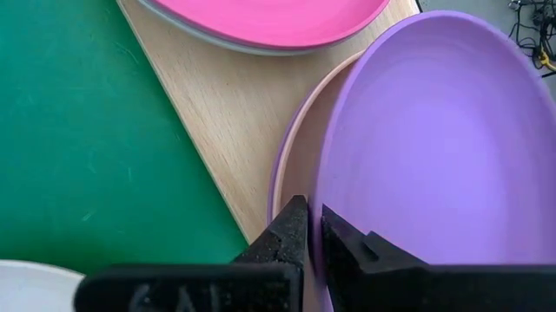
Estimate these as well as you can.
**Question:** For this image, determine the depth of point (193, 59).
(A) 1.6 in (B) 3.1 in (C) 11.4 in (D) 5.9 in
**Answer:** D

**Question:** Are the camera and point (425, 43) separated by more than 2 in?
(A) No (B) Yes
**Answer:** B

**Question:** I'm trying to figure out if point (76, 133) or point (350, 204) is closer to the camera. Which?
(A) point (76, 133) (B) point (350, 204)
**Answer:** B

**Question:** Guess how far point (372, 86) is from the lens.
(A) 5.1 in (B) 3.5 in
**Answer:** A

